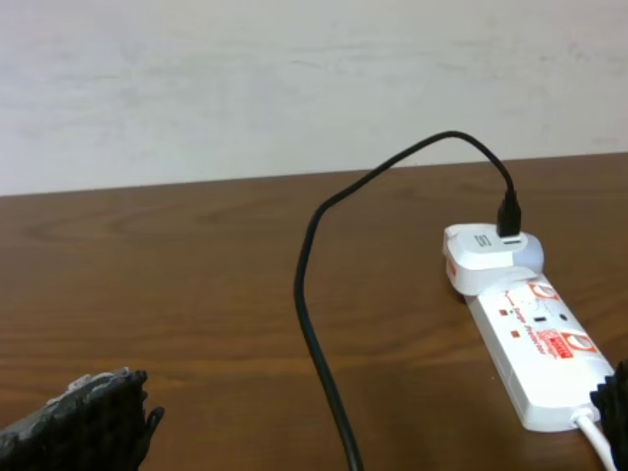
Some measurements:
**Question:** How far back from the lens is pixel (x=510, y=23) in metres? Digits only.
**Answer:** 0.53

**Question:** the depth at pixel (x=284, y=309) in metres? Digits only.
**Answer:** 0.38

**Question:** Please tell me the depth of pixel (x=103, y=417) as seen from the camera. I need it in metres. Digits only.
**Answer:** 0.09

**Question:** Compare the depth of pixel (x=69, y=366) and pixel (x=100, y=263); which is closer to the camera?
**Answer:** pixel (x=69, y=366)

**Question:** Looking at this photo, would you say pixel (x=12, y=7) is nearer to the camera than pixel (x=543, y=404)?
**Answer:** No

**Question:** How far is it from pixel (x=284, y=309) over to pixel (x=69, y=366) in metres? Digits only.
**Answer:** 0.16

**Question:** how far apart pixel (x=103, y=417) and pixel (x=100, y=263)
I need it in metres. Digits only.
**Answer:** 0.43

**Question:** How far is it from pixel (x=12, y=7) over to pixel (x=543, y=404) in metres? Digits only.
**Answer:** 0.63

